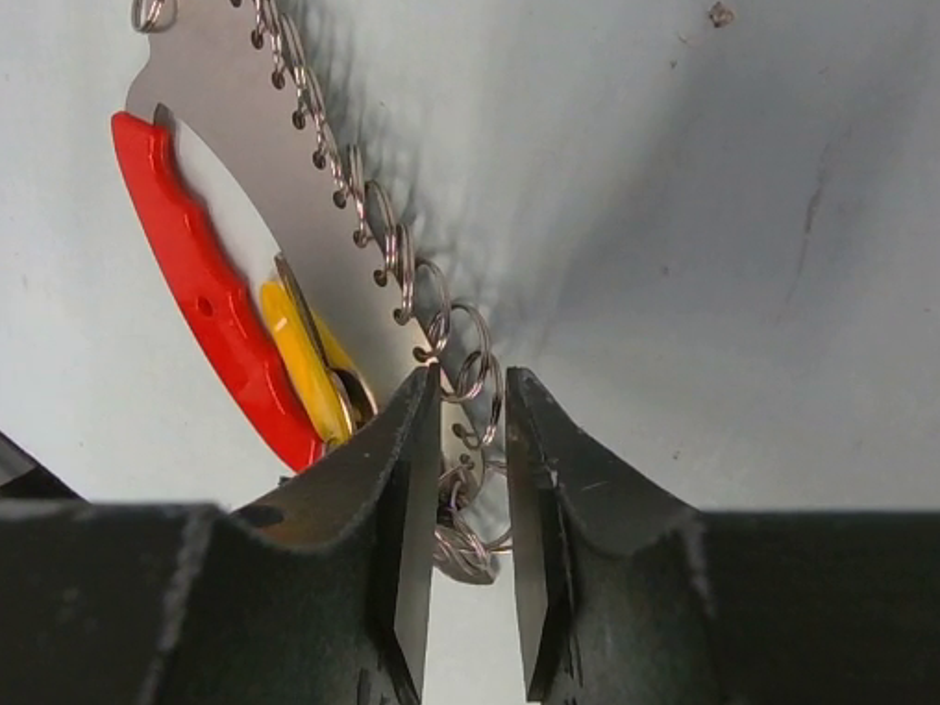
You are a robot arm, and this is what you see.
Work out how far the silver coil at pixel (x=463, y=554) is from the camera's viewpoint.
Approx. 0.190m
